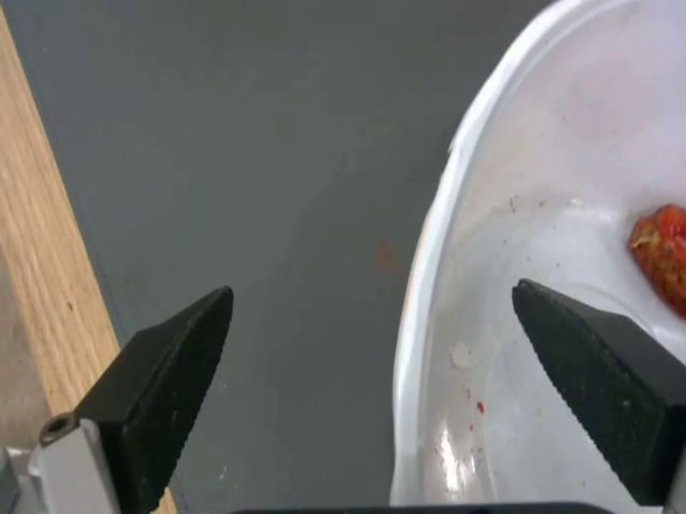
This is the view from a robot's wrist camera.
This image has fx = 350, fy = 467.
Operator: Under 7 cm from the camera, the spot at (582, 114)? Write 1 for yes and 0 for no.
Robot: 0
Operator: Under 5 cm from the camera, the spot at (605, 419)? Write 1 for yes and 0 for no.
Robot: 0
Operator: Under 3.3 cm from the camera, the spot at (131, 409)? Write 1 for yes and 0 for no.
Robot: 0
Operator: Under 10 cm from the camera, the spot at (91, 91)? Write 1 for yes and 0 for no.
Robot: 0
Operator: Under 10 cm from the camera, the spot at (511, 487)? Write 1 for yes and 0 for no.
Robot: 0
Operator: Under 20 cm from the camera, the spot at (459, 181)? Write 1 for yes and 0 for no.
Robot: 1
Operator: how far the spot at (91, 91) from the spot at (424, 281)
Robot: 19.6 cm
